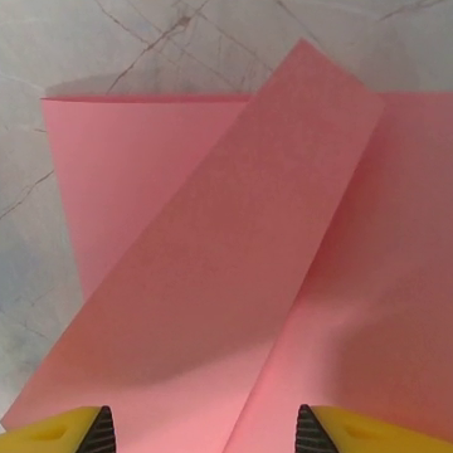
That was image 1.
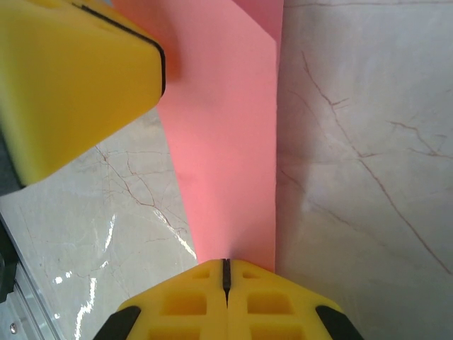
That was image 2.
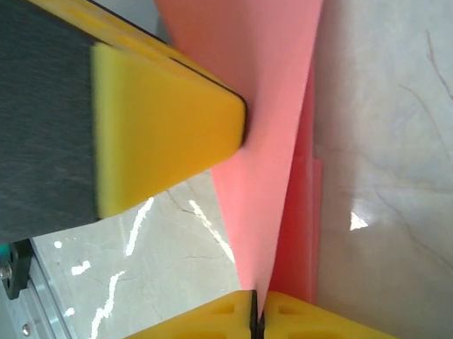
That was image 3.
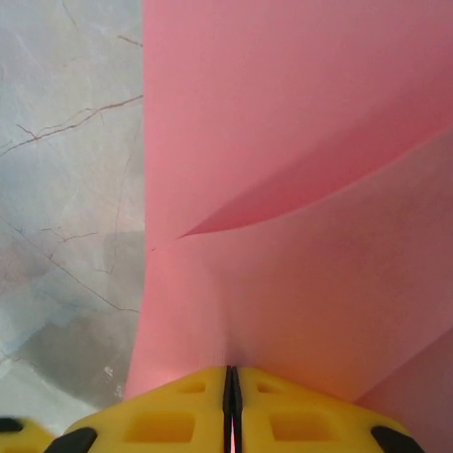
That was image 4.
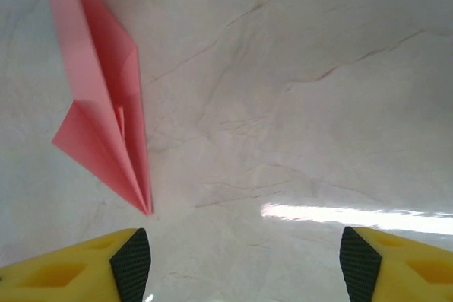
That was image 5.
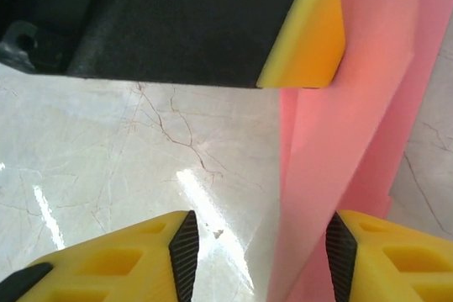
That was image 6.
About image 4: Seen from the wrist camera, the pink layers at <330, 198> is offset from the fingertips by 1.5 cm right.
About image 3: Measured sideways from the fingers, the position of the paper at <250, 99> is 0.2 cm left.
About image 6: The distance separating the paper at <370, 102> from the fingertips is 4.9 cm.
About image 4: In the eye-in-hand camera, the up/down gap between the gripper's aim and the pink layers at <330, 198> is 5.1 cm up.
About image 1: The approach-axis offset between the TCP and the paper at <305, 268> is 1.2 cm.
